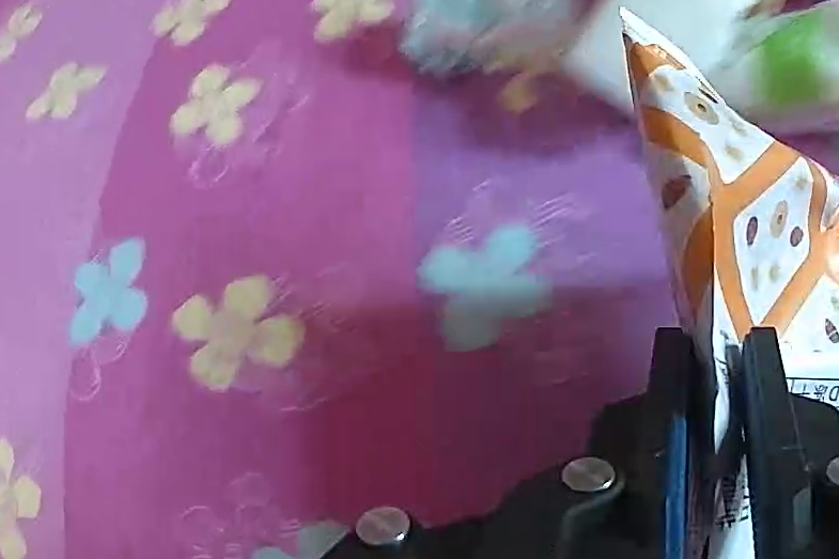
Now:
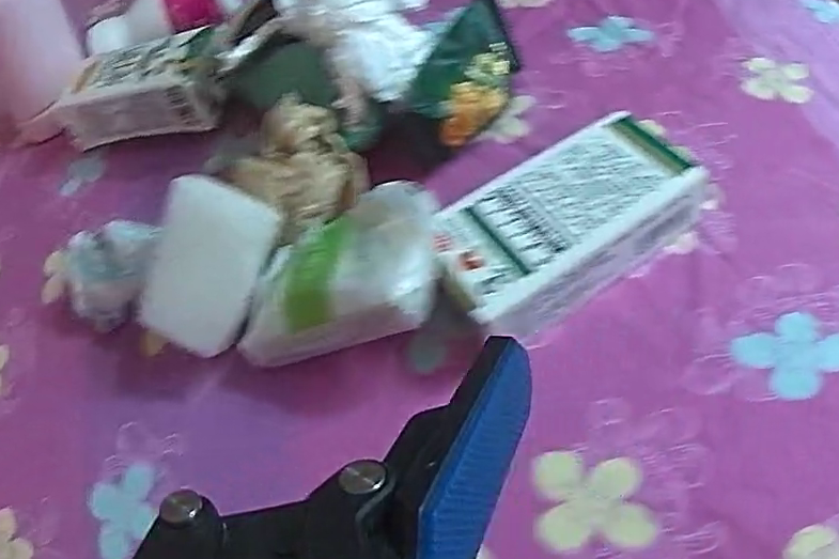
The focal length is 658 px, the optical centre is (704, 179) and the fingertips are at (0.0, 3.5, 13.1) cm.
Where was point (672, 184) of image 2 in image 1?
out of view
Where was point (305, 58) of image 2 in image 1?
out of view
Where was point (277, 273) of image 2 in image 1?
[734, 49]
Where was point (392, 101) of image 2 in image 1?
out of view
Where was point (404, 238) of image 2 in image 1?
out of view
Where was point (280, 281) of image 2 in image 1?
[743, 58]
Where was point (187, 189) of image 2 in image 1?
out of view
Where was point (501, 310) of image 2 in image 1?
out of view
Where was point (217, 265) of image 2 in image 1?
[692, 25]
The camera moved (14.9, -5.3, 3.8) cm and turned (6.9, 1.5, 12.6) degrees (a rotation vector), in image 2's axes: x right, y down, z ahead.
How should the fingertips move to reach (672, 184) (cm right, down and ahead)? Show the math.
Match in image 1: out of view, so can't triangulate
Depth by eye ≈ 24.6 cm
Right of the camera = (x - centre x) · depth / focal length = (672 - 704) · 24.6 / 658 = -1.2 cm
Down from the camera = (y - centre y) · depth / focal length = (184 - 179) · 24.6 / 658 = 0.2 cm
Offset = (right, down, depth) - fingertips = (-1.2, 0.2, 24.6) - (0.0, 3.5, 13.1) = (-1.2, -3.3, 11.5) cm
Between the fingers? no
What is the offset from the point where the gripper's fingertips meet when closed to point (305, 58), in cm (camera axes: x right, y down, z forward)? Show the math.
Match in image 1: out of view, so can't triangulate
Depth by eye ≈ 25.0 cm
Right of the camera ≈ -17.8 cm
Down from the camera ≈ -5.4 cm
Offset = (right, down, depth) - fingertips = (-17.8, -5.4, 25.0) - (0.0, 3.5, 13.1) = (-17.8, -8.9, 11.9) cm
Between the fingers? no
